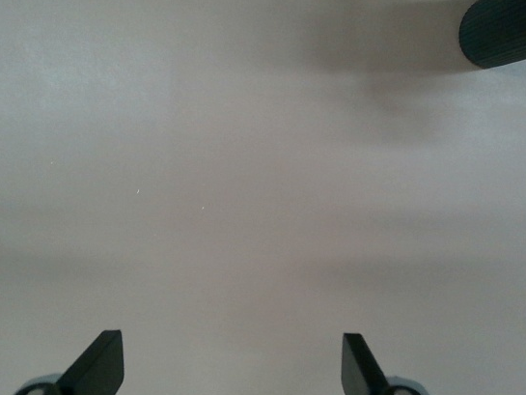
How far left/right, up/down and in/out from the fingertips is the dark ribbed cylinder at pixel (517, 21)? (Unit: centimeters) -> 28.8 cm right; 22.9 cm up; 25.8 cm forward
